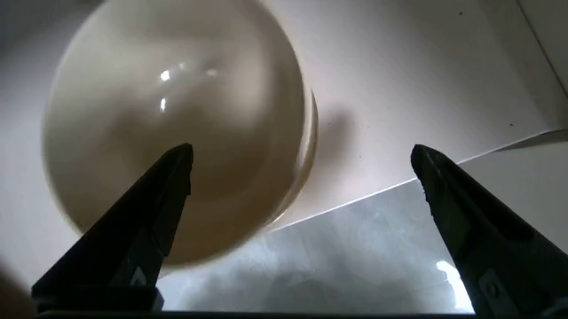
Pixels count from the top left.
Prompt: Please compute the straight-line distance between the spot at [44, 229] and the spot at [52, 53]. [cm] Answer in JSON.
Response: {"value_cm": 17.0}

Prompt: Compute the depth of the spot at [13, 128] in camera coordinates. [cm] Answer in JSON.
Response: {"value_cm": 28.5}

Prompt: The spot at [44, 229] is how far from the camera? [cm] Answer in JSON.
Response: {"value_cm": 26.6}

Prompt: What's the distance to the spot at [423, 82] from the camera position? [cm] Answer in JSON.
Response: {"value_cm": 19.7}

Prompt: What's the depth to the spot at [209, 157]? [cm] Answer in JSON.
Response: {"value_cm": 19.9}

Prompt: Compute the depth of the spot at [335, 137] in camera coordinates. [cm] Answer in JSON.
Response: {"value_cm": 20.7}

